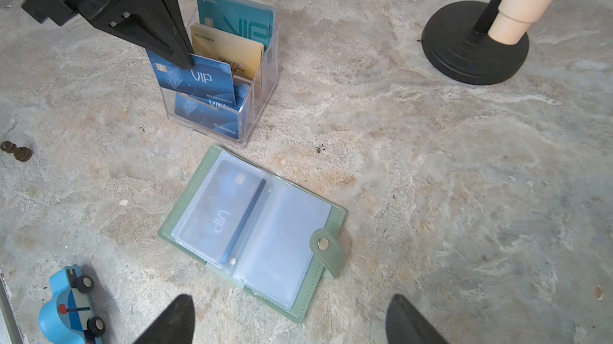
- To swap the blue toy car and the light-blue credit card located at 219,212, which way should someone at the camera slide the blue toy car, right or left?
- Right
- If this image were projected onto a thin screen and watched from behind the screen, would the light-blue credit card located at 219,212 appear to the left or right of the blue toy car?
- Left
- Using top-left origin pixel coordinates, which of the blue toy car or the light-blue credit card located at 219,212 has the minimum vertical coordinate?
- The light-blue credit card
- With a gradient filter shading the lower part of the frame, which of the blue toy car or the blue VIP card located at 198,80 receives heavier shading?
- The blue toy car
